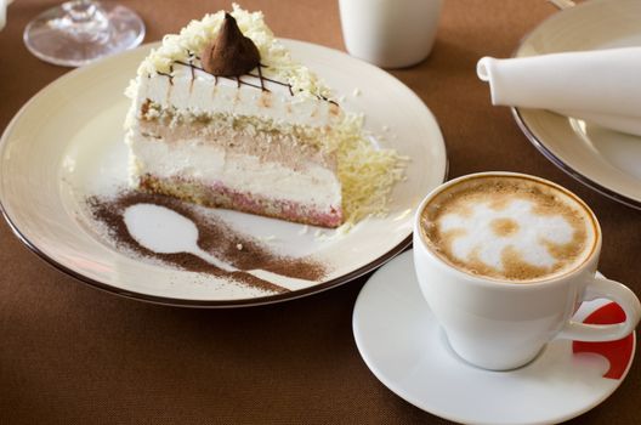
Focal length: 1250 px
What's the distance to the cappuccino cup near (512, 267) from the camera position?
Close to 55.5 centimeters.
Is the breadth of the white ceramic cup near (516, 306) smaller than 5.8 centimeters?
nope
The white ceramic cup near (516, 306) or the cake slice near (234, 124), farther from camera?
The cake slice is more distant.
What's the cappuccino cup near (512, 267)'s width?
Somewhere near 8.8 centimeters.
